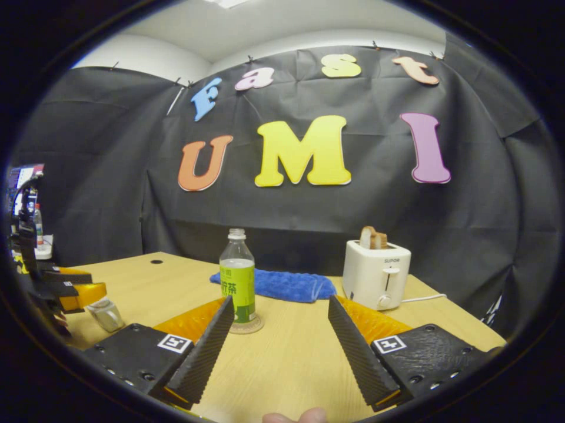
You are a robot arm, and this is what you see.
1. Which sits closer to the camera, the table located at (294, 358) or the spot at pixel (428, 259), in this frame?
table located at (294, 358)
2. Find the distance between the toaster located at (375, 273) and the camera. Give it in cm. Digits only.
32.4
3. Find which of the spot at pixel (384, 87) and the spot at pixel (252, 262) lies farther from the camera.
spot at pixel (384, 87)
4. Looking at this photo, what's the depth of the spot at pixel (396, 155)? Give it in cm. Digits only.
50.9
